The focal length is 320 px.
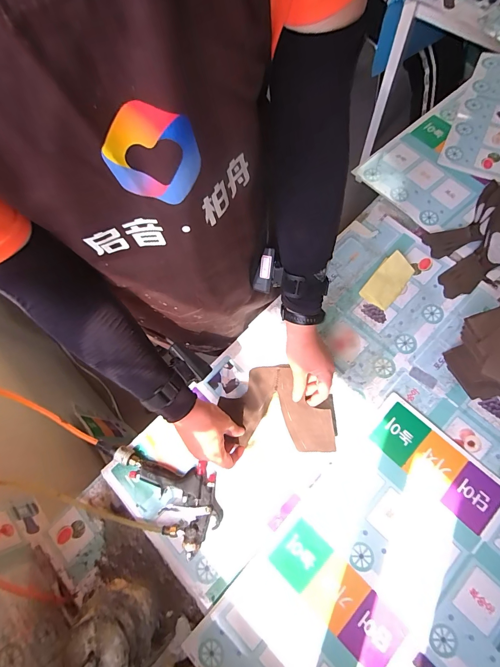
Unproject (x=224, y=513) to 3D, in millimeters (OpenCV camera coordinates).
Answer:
(-43, 309, 547)

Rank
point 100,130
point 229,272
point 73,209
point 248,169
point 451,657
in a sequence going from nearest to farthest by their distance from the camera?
point 100,130
point 73,209
point 248,169
point 229,272
point 451,657

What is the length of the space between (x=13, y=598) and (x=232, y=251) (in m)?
0.604

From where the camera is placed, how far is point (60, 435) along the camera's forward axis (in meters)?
0.890

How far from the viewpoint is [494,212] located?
26.63 inches

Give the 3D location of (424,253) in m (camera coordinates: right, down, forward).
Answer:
(0.364, -0.167, 0.665)

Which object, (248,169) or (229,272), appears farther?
(229,272)

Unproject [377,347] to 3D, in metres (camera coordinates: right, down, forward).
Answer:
(0.244, 0.028, 0.610)

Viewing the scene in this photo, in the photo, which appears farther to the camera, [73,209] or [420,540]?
[420,540]

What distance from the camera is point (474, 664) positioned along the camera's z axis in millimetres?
472

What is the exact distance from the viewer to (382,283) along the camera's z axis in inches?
25.05

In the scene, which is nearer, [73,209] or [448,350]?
[73,209]

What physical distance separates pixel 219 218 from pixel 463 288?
0.556m

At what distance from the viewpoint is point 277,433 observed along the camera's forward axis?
1.894 ft

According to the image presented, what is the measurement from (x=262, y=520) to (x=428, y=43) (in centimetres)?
171.2

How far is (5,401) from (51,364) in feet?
1.301

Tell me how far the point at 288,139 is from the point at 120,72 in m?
0.220

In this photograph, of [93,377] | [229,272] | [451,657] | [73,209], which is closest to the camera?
[73,209]

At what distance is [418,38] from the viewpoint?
46.96 inches

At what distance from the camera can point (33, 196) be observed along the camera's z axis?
0.244 m

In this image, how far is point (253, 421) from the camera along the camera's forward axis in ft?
1.868

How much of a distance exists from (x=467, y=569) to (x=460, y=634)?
89mm

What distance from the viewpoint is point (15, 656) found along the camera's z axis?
423mm
